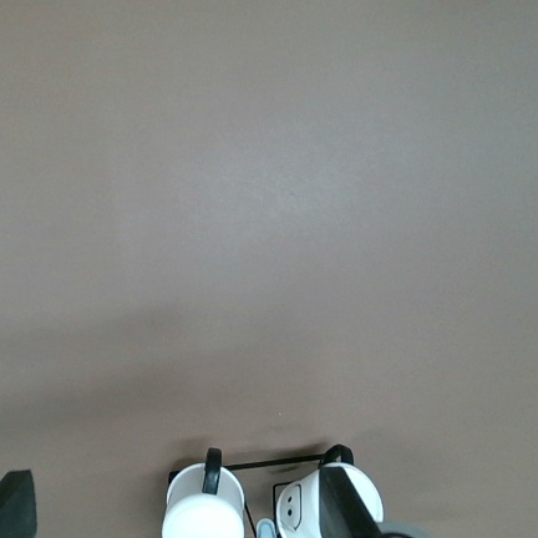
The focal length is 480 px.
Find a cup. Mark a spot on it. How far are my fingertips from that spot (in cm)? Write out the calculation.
Where the fingertips would meet: at (178, 476), depth ≈ 16.4 cm
Cup: at (202, 523), depth ≈ 50.0 cm
Ahead = object depth − fingertip depth = 50.0 − 16.4 = 33.6 cm
Right of the fingertips ≈ 0.3 cm
Down from the fingertips ≈ 17.3 cm
Straight-line distance = √(ahead² + right² + down²) = √(33.6² + 0.3² + 17.3²) = 37.8 cm
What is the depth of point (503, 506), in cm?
65.4
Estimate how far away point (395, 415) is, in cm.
63.6
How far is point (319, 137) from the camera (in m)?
0.588
